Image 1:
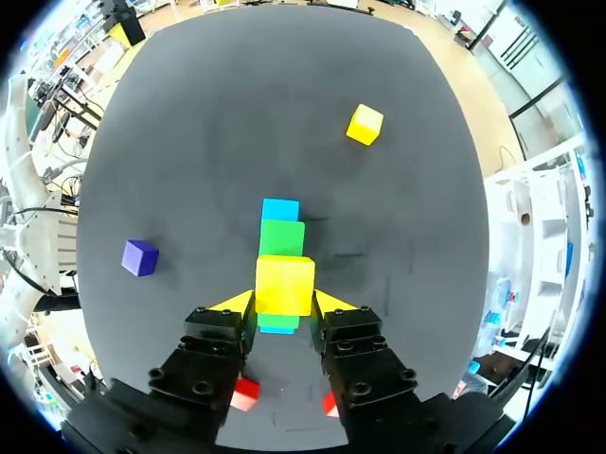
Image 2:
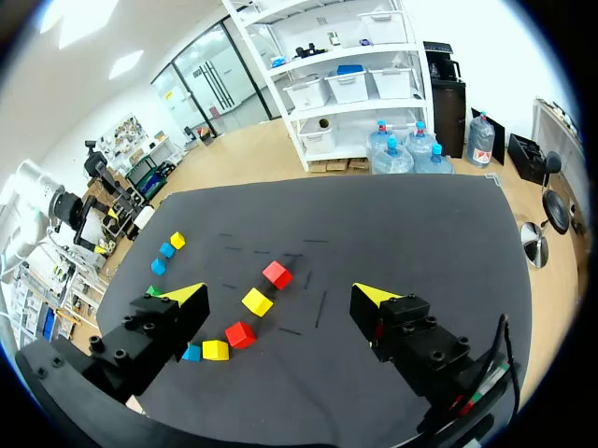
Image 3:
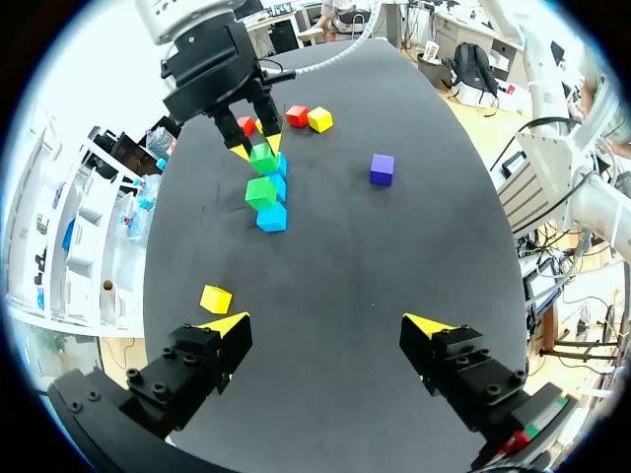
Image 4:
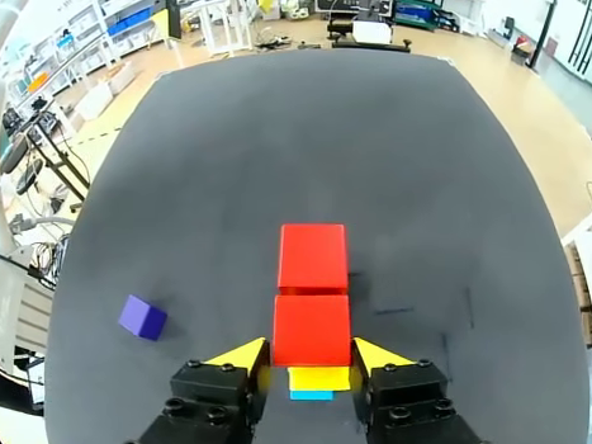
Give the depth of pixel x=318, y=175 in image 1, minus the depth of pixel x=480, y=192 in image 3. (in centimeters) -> -4.4 centimeters
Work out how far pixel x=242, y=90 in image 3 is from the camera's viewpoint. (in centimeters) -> 15.2 centimeters
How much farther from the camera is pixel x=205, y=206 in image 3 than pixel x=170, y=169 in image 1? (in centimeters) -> 12.8 centimeters
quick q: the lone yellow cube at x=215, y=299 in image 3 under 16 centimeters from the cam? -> no
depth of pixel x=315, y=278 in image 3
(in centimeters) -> 25.6 centimeters
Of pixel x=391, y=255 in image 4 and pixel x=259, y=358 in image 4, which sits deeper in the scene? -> pixel x=391, y=255 in image 4
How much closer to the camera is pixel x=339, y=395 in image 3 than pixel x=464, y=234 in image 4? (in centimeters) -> 3.5 centimeters
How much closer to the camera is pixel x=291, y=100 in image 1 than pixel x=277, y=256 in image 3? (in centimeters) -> 6.1 centimeters
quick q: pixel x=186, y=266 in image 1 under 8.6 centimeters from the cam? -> no
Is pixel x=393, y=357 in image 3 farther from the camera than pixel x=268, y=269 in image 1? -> yes
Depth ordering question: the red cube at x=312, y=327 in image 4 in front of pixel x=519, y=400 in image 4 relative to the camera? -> yes
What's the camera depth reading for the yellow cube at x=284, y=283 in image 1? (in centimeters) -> 9.3 centimeters
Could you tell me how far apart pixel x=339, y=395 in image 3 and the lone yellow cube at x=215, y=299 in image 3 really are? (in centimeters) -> 20.2 centimeters
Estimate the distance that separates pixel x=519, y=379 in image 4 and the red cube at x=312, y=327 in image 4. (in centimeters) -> 23.7 centimeters
